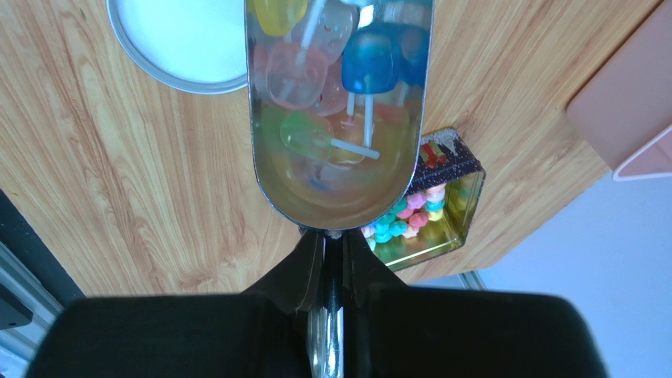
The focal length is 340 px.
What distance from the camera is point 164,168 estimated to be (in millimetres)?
259

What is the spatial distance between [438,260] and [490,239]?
97 millimetres

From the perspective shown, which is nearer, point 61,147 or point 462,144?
point 61,147

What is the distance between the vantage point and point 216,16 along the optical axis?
0.181 metres

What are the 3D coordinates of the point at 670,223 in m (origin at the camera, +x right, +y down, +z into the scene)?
(0.450, 0.048, 0.447)

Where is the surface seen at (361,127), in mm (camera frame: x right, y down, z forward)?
(10, -19, 108)

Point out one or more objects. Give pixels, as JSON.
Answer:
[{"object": "clear jar", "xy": [272, 185]}]

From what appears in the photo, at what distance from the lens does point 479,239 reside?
22.74 inches

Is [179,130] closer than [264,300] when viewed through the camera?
No

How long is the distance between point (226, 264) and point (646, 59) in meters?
0.449

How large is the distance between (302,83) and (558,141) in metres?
0.400

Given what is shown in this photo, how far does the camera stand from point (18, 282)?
33.0cm

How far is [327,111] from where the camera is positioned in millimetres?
106

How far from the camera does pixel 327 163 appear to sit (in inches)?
4.37

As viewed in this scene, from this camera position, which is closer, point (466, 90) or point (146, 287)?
point (466, 90)

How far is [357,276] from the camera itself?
8.3 centimetres

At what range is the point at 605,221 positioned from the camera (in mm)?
518

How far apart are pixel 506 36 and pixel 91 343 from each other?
29.7cm
